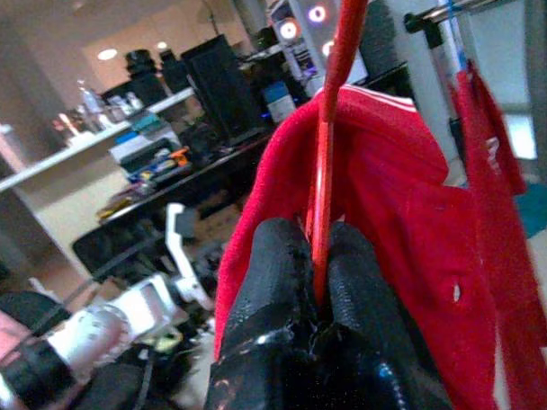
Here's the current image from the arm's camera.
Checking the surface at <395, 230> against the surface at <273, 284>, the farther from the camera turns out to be the surface at <395, 230>.
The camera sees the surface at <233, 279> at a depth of 11.6 centimeters.
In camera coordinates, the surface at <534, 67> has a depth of 99.4 centimeters.
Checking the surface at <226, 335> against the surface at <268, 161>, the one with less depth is the surface at <226, 335>.
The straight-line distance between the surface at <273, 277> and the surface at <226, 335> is 1.3 centimeters.
